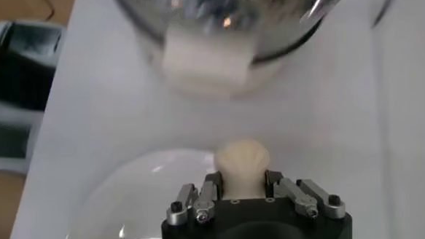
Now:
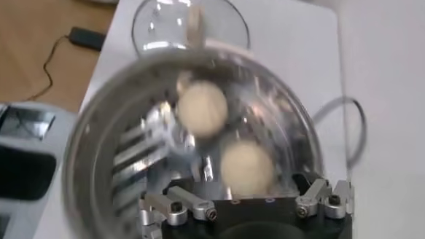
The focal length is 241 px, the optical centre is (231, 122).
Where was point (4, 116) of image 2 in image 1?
[10, 33]
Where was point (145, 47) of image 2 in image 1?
out of view
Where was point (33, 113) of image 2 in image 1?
[39, 31]
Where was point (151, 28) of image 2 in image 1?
out of view
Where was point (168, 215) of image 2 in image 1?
on the gripper
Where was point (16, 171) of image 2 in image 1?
[31, 79]
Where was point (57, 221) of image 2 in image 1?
[79, 63]
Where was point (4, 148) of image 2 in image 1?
[15, 54]
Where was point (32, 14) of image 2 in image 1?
out of view
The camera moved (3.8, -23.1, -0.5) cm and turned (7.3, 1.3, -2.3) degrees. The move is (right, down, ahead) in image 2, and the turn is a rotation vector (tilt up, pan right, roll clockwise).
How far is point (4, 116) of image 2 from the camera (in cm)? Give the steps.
Same point in image 1: (10, 33)
Lens distortion: small
Without the rotation = (10, 33) rotated by (-7.3, -1.3, 2.3) degrees = (12, 56)
Parallax in y = 56 − 116 = -60 px
Pixels from centre = 56 − 122 = -66 px
Depth = (focal length × move down − pixels from centre × move ahead) ÷ parallax = (241 × (-23.1) − (-66) × (-0.5)) ÷ (-60) = (-5567.1 − 33) ÷ (-60) = -5600.1 ÷ (-60) = 93.3 cm
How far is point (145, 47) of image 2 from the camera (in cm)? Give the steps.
Same point in image 1: out of view, so can't triangulate
Depth by eye ≈ 56.2 cm
